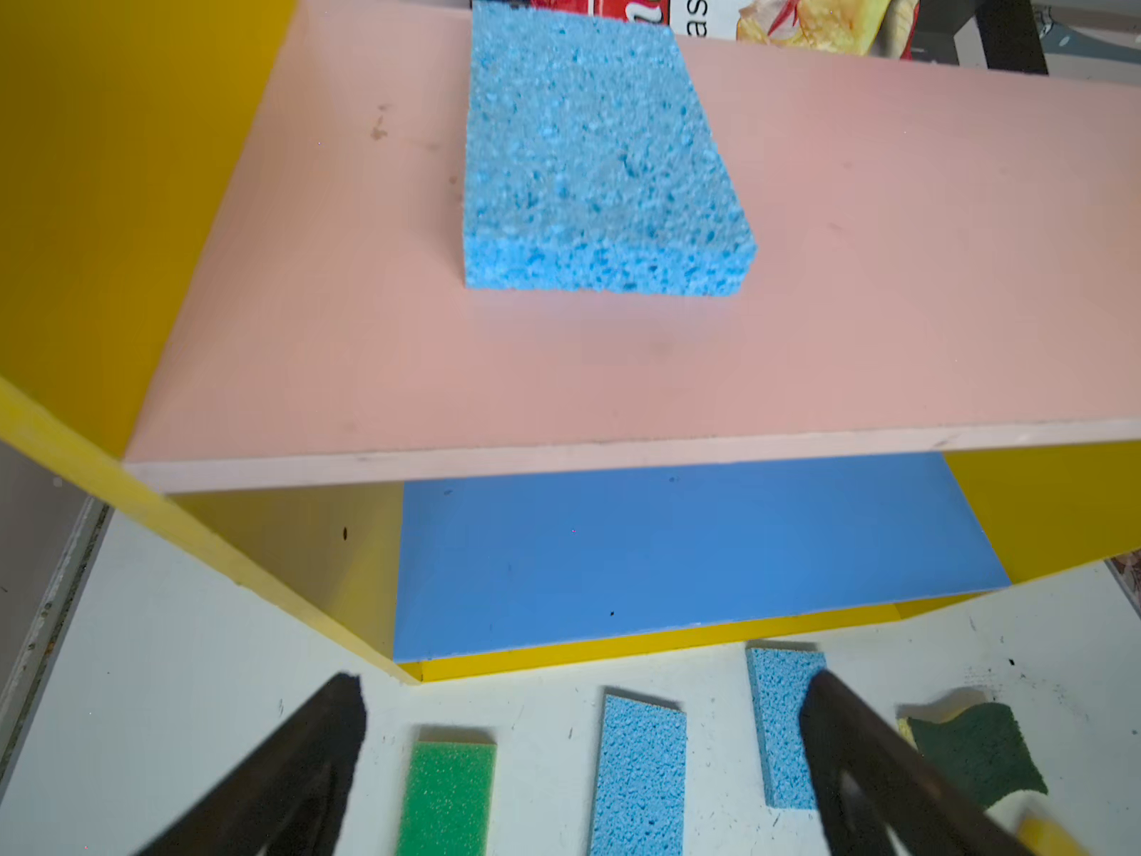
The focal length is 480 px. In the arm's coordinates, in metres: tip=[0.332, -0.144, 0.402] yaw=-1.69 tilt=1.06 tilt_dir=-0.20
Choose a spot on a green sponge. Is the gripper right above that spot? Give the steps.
Green sponge: pixel (446, 812)
Spot straight below the gripper: (514, 747)
Error right in the picture ≈ -0.051 m
Error up in the picture ≈ -0.040 m
Picture right, in the arm's axes = (cos(yaw), sin(yaw)) = (cos(-1.69), sin(-1.69)) = (-0.119, -0.993)
Picture up, in the arm's axes = (-sin(yaw), cos(yaw)) = (0.993, -0.119)
Move = error right × picture right + error up × picture up = -0.051 × (-0.119, -0.993) + (-0.040) × (0.993, -0.119) = (-0.034, 0.055) m
Goal = tip + move = (0.332, -0.144) + (-0.034, 0.055) = (0.298, -0.089) m
Distance to move = √((-0.034)² + 0.055²) = 0.065 m
Lined up (within 0.02 m)? 0.065 ≥ 0.02, so no
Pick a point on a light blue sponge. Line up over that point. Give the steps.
Light blue sponge: pixel (602, 203)
Spot straight below the gripper: (514, 747)
Error right in the picture ≈ 0.004 m
Error up in the picture ≈ 0.103 m
Picture right, in the arm's axes = (cos(yaw), sin(yaw)) = (cos(-1.69), sin(-1.69)) = (-0.119, -0.993)
Picture up, in the arm's axes = (-sin(yaw), cos(yaw)) = (0.993, -0.119)
Move = error right × picture right + error up × picture up = 0.004 × (-0.119, -0.993) + 0.103 × (0.993, -0.119) = (0.102, -0.016) m
Goal = tip + move = (0.332, -0.144) + (0.102, -0.016) = (0.434, -0.160) m
Distance to move = √(0.102² + (-0.016)²) = 0.103 m
Lined up already (within 0.02 m)? 0.103 ≥ 0.02, so no
